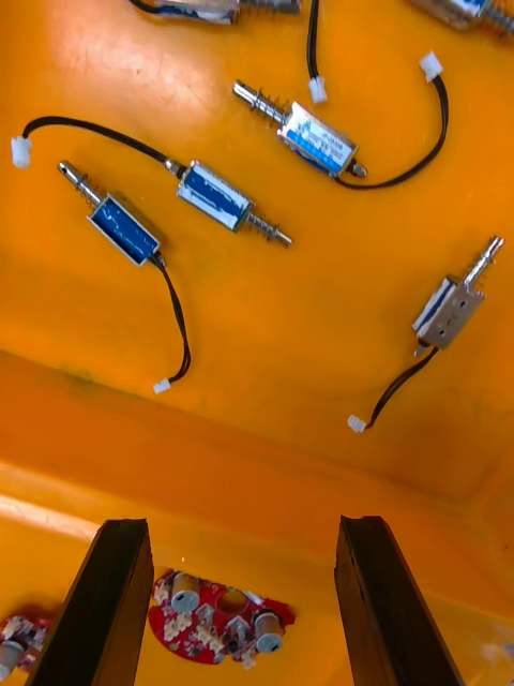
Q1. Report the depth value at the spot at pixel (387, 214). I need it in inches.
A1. 7.3 inches.

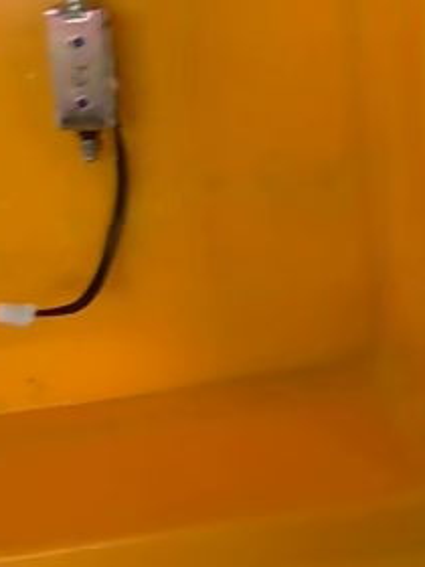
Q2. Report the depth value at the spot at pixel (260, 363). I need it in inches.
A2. 9.8 inches.

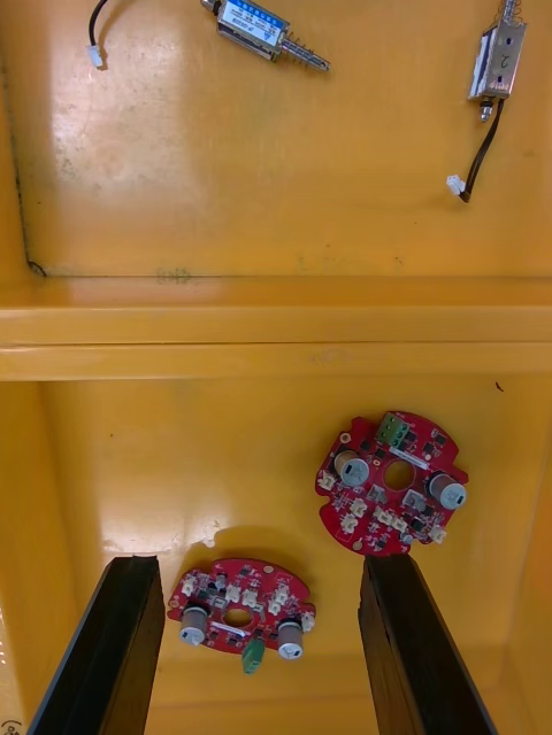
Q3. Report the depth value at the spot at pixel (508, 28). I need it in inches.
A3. 7.8 inches.

